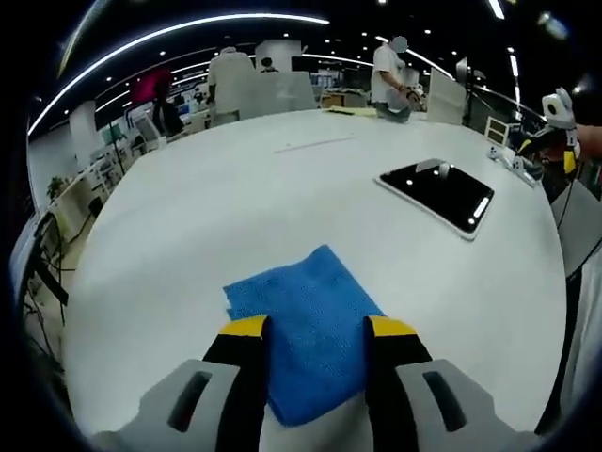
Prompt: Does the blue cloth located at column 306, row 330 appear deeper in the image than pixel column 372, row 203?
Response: Nope

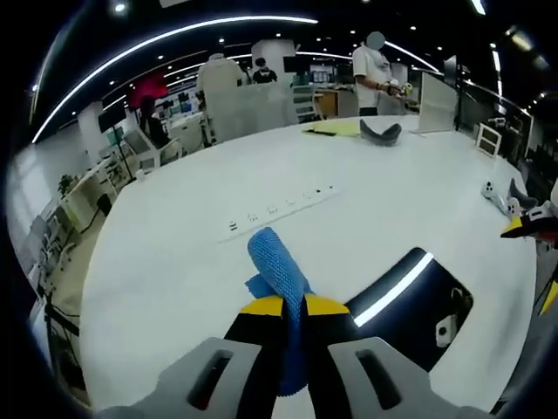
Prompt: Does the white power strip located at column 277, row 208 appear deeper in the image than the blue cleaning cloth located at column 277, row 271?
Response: Yep

